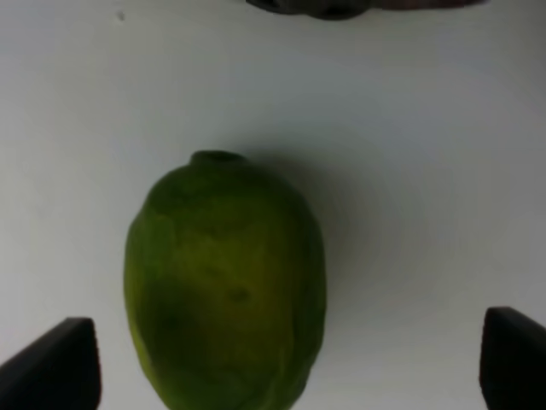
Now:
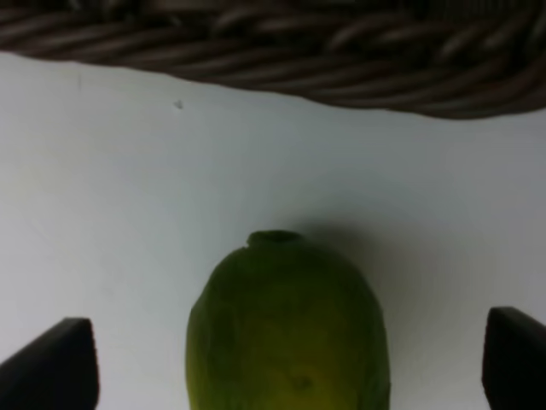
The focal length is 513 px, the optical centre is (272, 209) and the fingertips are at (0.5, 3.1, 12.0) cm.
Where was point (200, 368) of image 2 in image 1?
[137, 279]
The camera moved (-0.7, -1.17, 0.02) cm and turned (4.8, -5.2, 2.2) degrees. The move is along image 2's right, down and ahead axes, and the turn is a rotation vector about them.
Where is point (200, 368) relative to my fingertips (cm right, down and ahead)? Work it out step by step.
Match in image 1: (137, 279)
Lens distortion: small
With the camera's turn undone = (137, 279) rotated by (-4.8, 5.2, -2.2) degrees = (188, 326)
Parallax in y = 326 - 368 = -42 px
Pixels from centre = 326 - 209 = 117 px
Depth = (focal length * move down - pixels from centre * move ahead) / parallax = (513 * (-1.17) - 117 * 0.02) / (-42) = (-600.21 - 2.34) / (-42) = -602.55 / (-42) = 14.3 cm
Right of the camera = (x - centre x) * depth / focal length = (200 - 272) * 14.3 / 513 = -2.0 cm
Down from the camera = (y - centre y) * depth / focal length = (368 - 209) * 14.3 / 513 = 4.4 cm
From the fingertips = (right, down, depth) - fingertips = (-2.0, 4.4, 14.3) - (0.5, 3.1, 12.0) = (-2.5, 1.3, 2.3) cm
Would the fingertips close on that exact spot? no
